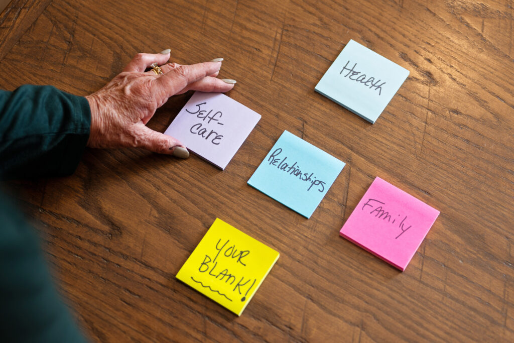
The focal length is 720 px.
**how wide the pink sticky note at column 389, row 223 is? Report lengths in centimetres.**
7.6 centimetres

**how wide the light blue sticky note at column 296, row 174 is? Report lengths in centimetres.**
7.8 centimetres

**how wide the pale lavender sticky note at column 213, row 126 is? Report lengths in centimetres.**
7.8 centimetres

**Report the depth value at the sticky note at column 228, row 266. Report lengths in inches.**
29.4 inches

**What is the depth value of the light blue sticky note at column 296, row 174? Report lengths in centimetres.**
78.7 centimetres

